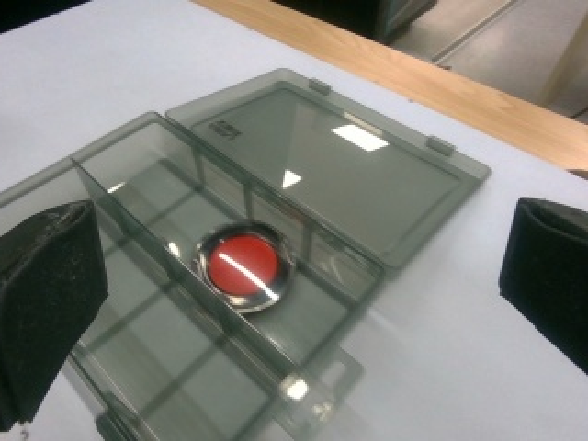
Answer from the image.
(1) Need depth of pixel [500, 346] from the camera. Give it in meters. Roughly is fine.
Solution: 0.22 m
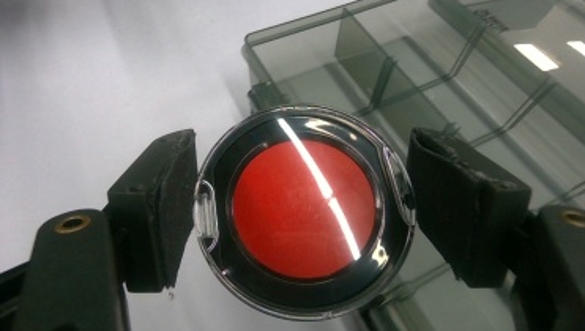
(2) Need depth of pixel [377, 101] from the camera. Give it in meters. Roughly is fine.
Solution: 0.21 m
